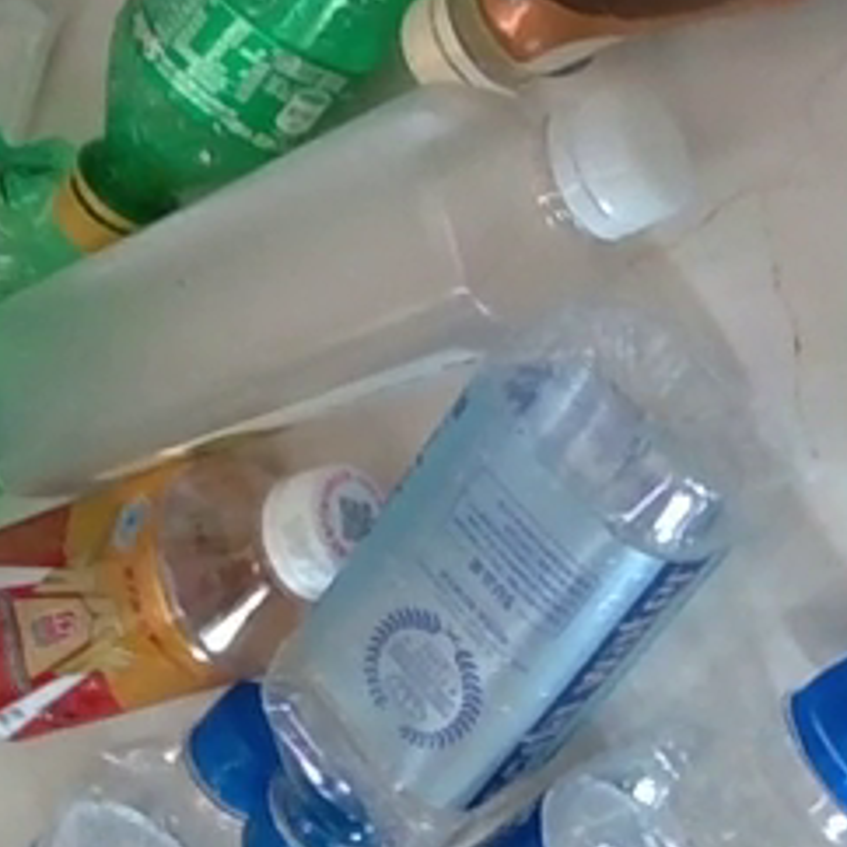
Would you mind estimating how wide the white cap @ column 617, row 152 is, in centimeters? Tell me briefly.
roughly 2.8 cm
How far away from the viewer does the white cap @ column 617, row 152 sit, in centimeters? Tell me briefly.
About 27.7 cm.
